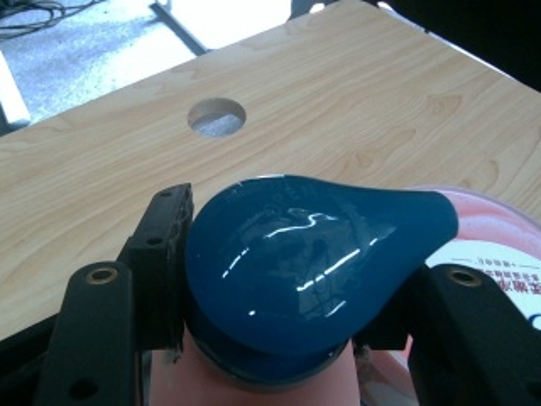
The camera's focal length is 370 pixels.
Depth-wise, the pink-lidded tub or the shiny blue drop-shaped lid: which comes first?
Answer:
The shiny blue drop-shaped lid
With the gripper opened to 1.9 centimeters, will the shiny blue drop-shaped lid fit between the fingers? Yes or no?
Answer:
No
